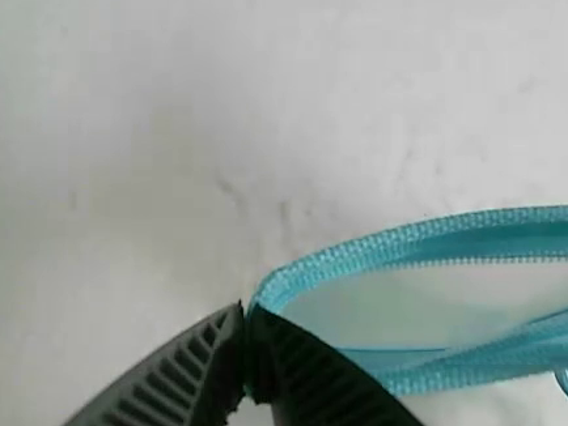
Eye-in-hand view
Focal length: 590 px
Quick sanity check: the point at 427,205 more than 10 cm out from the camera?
Yep.

